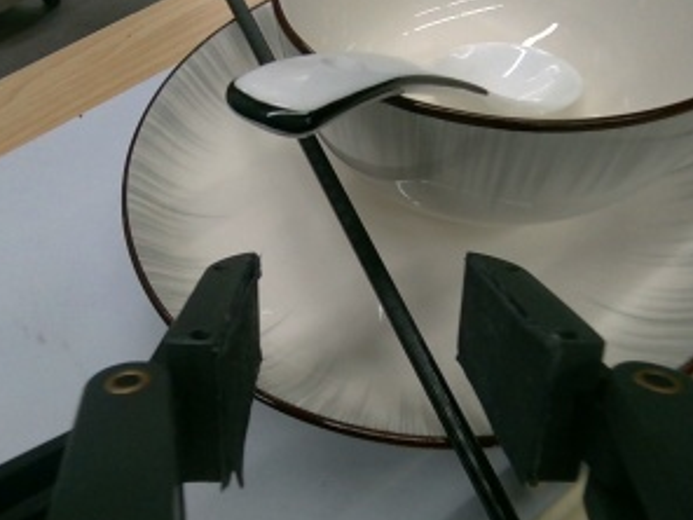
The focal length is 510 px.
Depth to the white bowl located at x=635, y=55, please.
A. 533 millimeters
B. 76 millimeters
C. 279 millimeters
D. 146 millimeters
D
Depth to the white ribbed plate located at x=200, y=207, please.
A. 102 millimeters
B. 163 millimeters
B
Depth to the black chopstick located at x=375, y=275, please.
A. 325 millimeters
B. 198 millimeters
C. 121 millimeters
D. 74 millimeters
C
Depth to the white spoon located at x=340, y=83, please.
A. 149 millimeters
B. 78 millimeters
B
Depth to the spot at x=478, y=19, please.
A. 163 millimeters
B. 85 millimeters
A
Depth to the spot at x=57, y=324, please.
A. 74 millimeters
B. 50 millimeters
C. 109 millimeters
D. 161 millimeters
D
